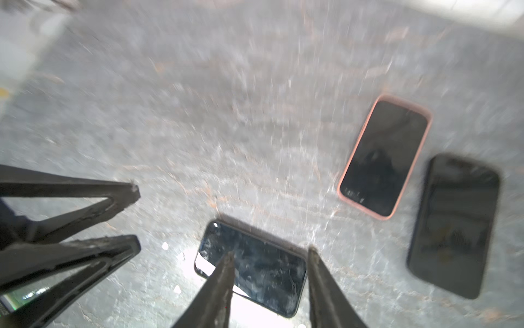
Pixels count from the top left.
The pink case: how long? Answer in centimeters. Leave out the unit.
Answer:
15.2
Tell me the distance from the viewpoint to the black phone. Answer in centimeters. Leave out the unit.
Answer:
22.5
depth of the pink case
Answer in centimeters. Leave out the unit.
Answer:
25.2
